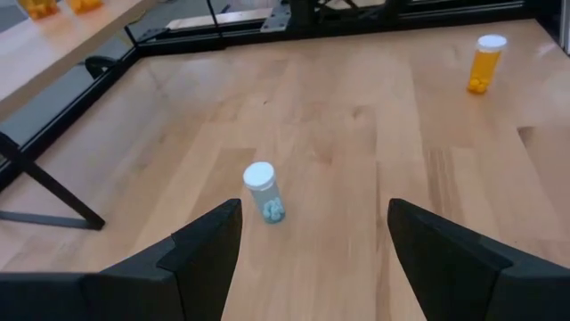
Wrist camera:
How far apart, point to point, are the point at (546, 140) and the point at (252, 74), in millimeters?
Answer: 389
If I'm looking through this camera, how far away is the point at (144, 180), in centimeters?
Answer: 35.1
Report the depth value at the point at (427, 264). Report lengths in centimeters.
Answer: 8.0
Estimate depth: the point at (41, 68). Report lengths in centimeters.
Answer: 25.9
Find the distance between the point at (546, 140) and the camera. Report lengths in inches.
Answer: 11.0
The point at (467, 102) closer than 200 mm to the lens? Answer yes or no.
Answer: no
